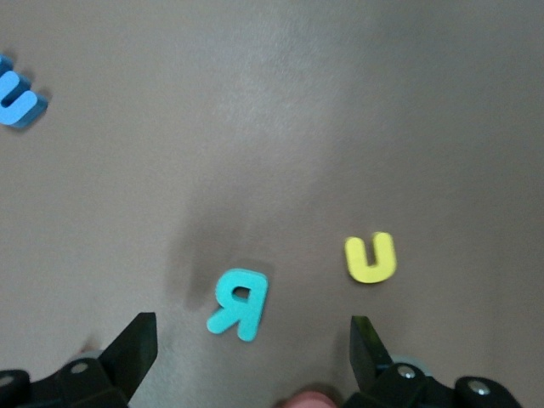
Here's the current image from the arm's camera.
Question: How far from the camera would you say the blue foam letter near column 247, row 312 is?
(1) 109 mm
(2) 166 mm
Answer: (2) 166 mm

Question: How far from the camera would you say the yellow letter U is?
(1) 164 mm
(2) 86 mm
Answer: (1) 164 mm

